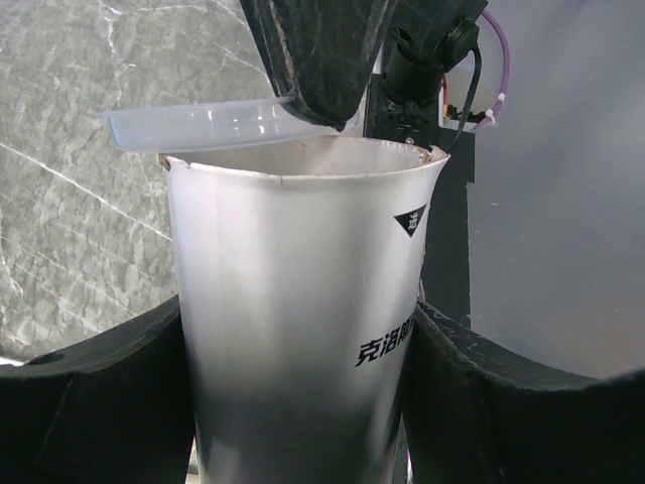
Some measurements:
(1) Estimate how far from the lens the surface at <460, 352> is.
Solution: 84 mm.
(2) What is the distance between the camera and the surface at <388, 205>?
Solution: 73 mm.
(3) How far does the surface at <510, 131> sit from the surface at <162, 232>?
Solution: 402 mm.
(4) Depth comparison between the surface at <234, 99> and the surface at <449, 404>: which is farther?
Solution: The surface at <234, 99>.
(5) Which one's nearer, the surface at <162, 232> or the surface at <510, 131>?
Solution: The surface at <162, 232>.
